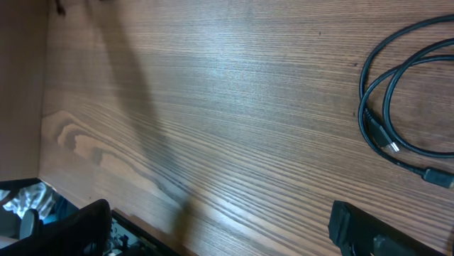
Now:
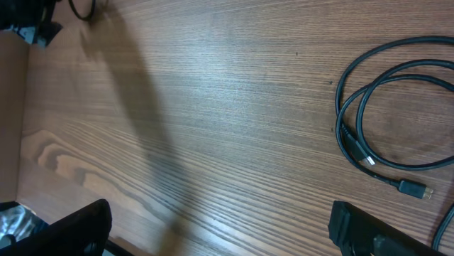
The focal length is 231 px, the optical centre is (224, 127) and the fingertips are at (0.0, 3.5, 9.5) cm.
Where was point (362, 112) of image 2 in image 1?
[389, 96]
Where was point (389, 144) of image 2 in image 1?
[416, 130]
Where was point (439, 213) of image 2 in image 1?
out of view
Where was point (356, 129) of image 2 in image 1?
[383, 115]
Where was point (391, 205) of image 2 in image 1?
[414, 194]
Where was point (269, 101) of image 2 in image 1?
[288, 83]
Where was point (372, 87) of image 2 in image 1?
[401, 70]
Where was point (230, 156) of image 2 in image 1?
[246, 139]
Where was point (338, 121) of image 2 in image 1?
[361, 106]
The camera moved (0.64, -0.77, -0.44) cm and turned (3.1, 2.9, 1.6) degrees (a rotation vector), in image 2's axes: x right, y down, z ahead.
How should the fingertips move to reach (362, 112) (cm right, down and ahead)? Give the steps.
Match in image 1: (389, 96)
Lens distortion: small
Corrected for the turn = (389, 96) rotated by (-3.1, -2.9, -1.6) degrees = (370, 105)
Shift in x = 370 - 362 = 8 px, too small to triangulate
Depth ≈ 25.1 cm
Right of the camera = (x - centre x) · depth / focal length = (362 - 224) · 25.1 / 231 = 15.0 cm
Down from the camera = (y - centre y) · depth / focal length = (112 - 127) · 25.1 / 231 = -1.6 cm
Offset = (right, down, depth) - fingertips = (15.0, -1.6, 25.1) - (0.0, 3.5, 9.5) = (15.0, -5.1, 15.6) cm
Between the fingers? no
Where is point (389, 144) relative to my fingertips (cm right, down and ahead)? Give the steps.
Match in image 1: (416, 130)
Lens distortion: small
Corrected for the turn = (416, 130) rotated by (-3.1, -2.9, -1.6) degrees = (397, 137)
Shift in x = 397 - 389 = 8 px, too small to triangulate
Depth ≈ 25.2 cm
Right of the camera ≈ 18.2 cm
Down from the camera ≈ 1.8 cm
Offset = (right, down, depth) - fingertips = (18.2, 1.8, 25.2) - (0.0, 3.5, 9.5) = (18.2, -1.7, 15.7) cm
Between the fingers? no
